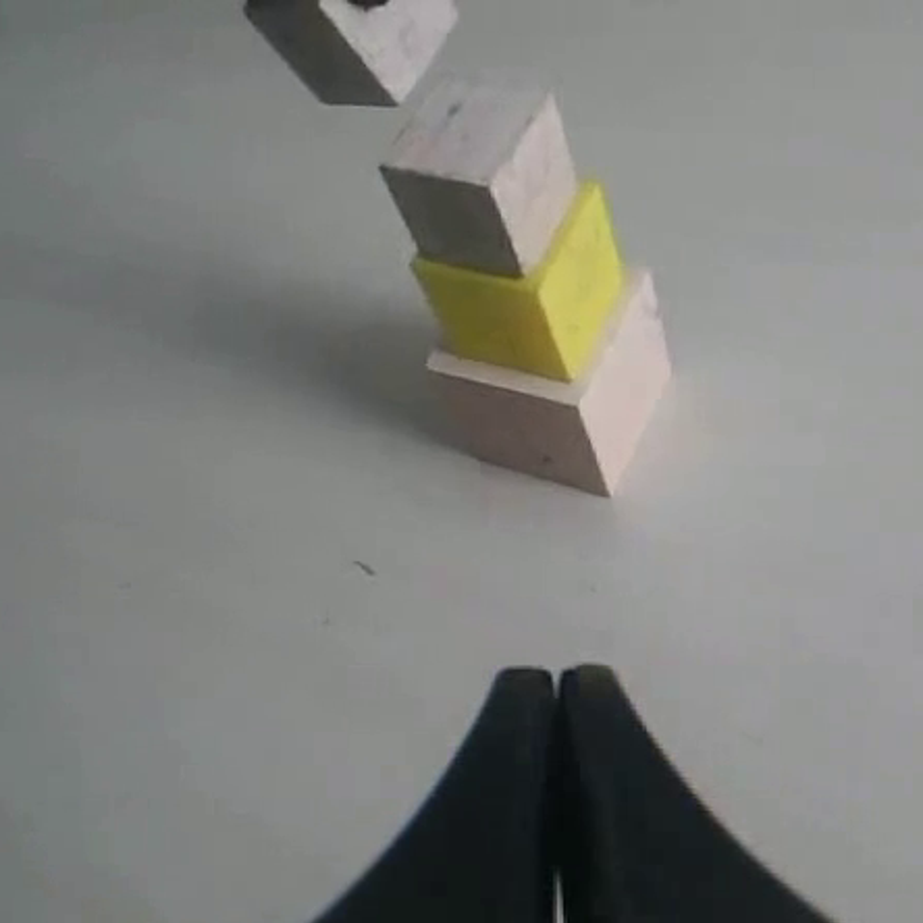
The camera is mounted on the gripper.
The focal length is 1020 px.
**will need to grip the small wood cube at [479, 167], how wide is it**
Roughly 7.7 cm.

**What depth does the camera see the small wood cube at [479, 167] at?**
Roughly 35.8 cm.

